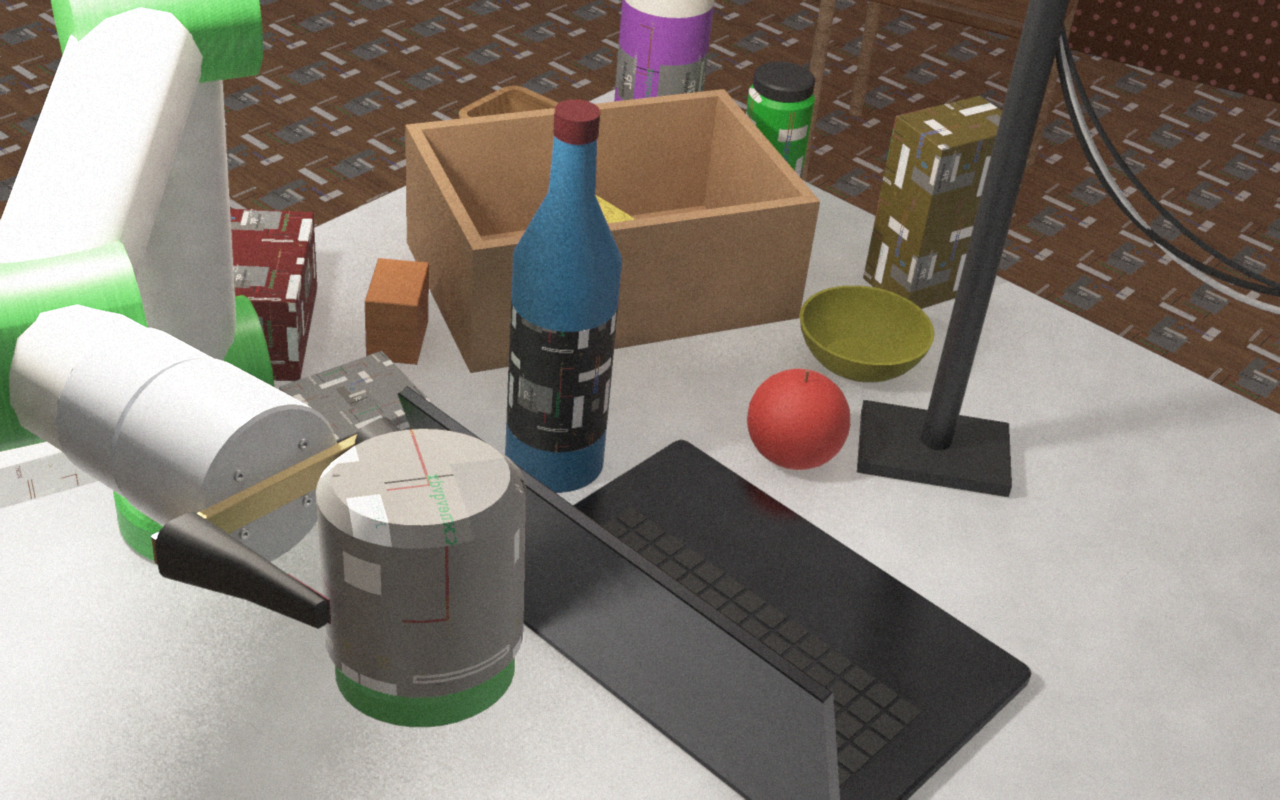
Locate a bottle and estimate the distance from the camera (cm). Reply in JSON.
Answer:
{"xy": [564, 317], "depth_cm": 110.4}

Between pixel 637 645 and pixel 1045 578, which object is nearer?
pixel 637 645

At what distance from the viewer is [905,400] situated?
1.330 m

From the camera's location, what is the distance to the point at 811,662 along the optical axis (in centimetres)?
107.4

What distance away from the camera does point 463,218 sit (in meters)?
1.269

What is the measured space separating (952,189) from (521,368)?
17.26 inches

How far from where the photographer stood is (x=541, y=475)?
1195mm

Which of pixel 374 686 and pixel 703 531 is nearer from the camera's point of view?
pixel 374 686

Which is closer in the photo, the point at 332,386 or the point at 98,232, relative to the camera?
the point at 98,232

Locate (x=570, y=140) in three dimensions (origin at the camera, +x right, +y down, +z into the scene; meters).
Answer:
(-0.045, -0.169, 1.045)

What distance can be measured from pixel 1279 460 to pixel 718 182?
21.56 inches

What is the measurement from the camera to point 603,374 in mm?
1155

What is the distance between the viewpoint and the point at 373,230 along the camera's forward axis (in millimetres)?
1463

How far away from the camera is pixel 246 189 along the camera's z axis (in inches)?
118.60

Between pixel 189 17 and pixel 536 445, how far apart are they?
0.435 meters

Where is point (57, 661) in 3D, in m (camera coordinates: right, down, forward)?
(-0.376, 0.169, 1.038)

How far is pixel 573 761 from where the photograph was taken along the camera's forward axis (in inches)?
39.74

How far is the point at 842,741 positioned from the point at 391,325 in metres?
0.505
